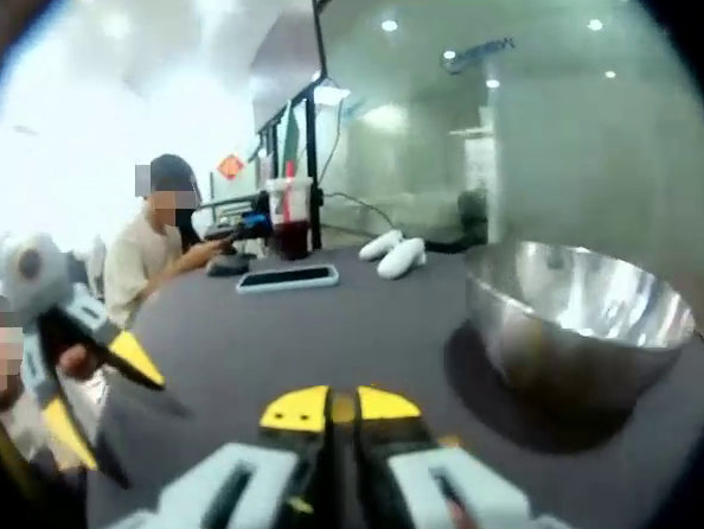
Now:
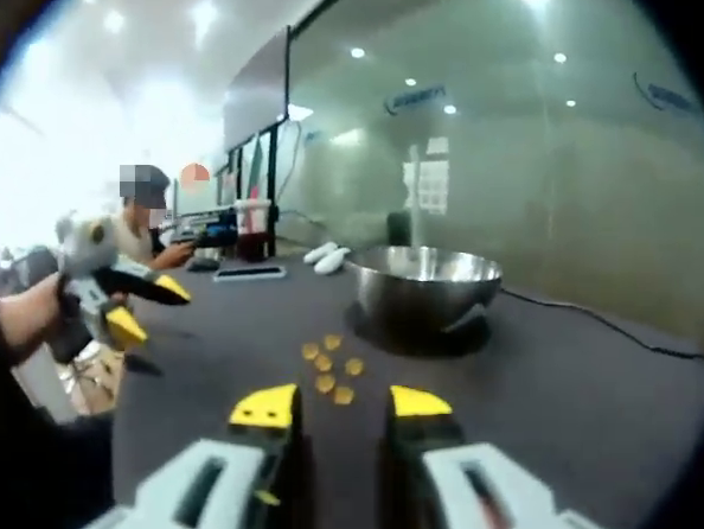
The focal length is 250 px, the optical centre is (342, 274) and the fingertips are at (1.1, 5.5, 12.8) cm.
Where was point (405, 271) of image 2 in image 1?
[543, 287]
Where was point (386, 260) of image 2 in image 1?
[518, 267]
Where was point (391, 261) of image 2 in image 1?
[525, 269]
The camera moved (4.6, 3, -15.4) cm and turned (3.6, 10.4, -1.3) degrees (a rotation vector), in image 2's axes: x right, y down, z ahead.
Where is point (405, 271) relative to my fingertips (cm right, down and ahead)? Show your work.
Match in image 1: (543, 287)
Lens distortion: too large to triangulate
Estimated depth ~ 36.4 cm
Right of the camera ~ 9.5 cm
Down from the camera ~ -0.5 cm
Offset = (right, down, depth) - fingertips = (9.5, -0.5, 36.4) - (1.1, 5.5, 12.8) = (8.4, -6.0, 23.6) cm
If I closed now, would that point be between the fingertips? no
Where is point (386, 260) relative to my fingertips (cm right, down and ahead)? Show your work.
Match in image 1: (518, 267)
Lens distortion: too large to triangulate
Estimated depth ~ 37.2 cm
Right of the camera ~ 6.7 cm
Down from the camera ~ -2.1 cm
Offset = (right, down, depth) - fingertips = (6.7, -2.1, 37.2) - (1.1, 5.5, 12.8) = (5.6, -7.6, 24.4) cm
If I closed now, would that point be between the fingertips? no
